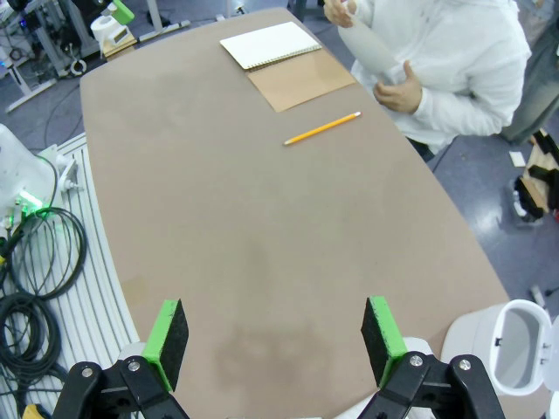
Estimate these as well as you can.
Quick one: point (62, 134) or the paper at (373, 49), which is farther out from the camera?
Point (62, 134)

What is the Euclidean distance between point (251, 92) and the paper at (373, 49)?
Approximately 0.299 m

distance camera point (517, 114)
Approximately 1.574 m

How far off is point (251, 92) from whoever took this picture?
Approximately 0.625 m

